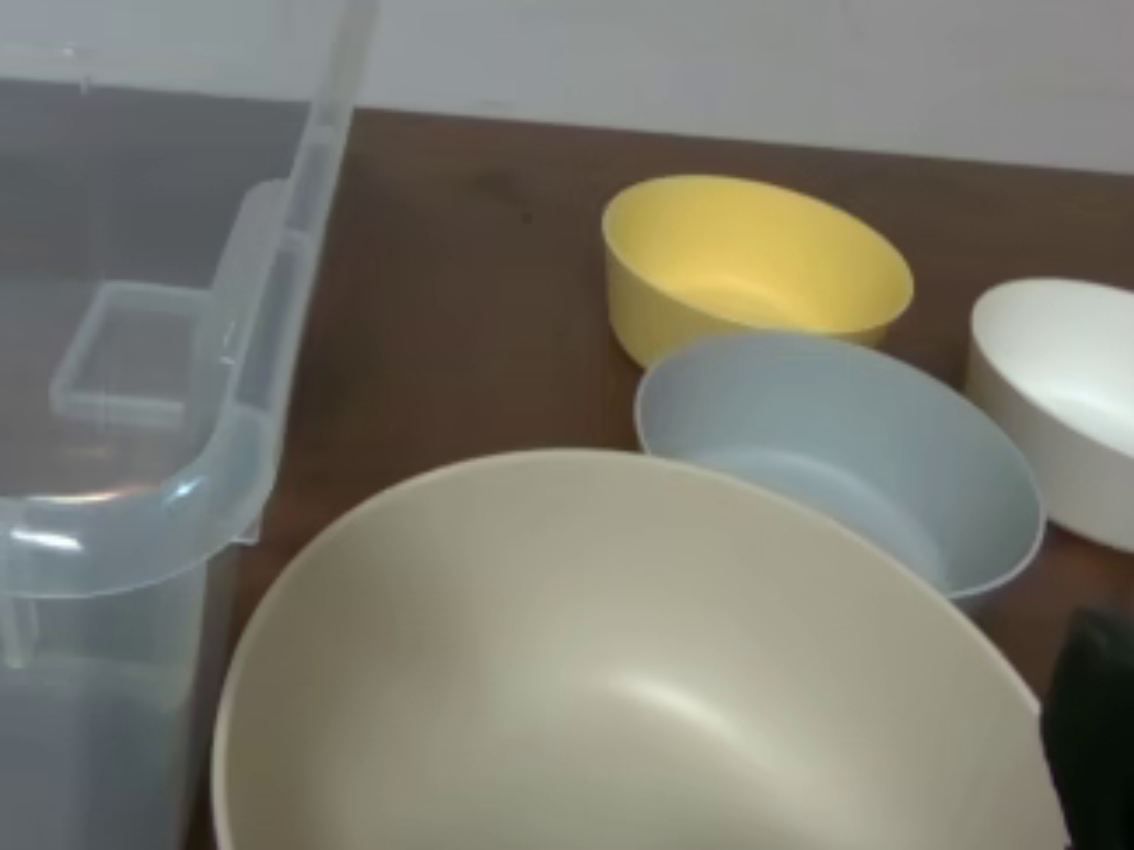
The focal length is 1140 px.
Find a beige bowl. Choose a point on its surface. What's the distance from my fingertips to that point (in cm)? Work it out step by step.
Where the fingertips would meet: pixel (484, 692), depth ≈ 9.5 cm
Beige bowl: pixel (642, 697), depth ≈ 29.3 cm
Forward = object depth - fingertip depth = 29.3 - 9.5 = 19.8 cm
Right of the fingertips ≈ 4.0 cm
Down from the fingertips ≈ 7.4 cm
Distance = √(forward² + right² + down²) = √(19.8² + 4.0² + 7.4²) = 21.5 cm
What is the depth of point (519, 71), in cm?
58.0
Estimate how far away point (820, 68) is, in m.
0.592
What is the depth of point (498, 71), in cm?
57.9
